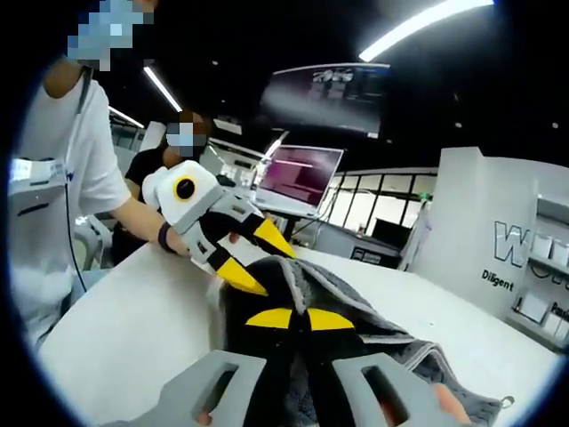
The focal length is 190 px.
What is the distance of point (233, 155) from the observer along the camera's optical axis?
5.371 m

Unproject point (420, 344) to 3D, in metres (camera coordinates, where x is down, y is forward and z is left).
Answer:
(0.127, 0.132, -0.131)

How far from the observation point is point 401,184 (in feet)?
12.757

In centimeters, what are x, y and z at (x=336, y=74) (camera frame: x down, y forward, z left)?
(-60.8, 58.1, -16.8)

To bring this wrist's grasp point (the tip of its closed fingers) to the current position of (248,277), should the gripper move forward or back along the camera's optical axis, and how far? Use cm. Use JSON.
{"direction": "forward", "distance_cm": 4.3}

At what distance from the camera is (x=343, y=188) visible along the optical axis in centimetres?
600.2

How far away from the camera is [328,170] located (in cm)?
63.7

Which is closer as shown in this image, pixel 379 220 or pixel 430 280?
pixel 430 280

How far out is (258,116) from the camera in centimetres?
80.7

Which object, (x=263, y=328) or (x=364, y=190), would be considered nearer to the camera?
(x=263, y=328)

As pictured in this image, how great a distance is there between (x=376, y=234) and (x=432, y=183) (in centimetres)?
172.1

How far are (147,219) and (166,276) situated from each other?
0.162 metres

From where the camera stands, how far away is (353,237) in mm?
2330

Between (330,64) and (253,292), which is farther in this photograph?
(330,64)

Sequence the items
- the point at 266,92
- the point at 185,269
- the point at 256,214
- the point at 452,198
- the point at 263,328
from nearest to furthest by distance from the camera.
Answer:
the point at 263,328, the point at 256,214, the point at 185,269, the point at 266,92, the point at 452,198

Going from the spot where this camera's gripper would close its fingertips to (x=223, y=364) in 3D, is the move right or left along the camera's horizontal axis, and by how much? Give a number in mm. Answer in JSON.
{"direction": "left", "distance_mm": 40}

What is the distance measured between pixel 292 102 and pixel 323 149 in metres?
0.269

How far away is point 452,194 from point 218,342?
305.3 cm

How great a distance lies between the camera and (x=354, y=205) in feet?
17.467

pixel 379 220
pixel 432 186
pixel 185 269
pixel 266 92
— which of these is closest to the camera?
pixel 185 269

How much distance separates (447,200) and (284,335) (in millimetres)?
3010

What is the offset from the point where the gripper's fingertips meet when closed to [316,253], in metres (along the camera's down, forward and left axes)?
(0.061, 0.583, -0.071)

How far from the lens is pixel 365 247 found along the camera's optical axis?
7.661 feet

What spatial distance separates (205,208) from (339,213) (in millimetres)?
5823

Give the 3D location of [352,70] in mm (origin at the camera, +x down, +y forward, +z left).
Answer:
(-606, 543, -227)

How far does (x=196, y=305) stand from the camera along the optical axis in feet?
0.623

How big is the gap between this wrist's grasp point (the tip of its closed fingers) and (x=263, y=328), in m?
0.053
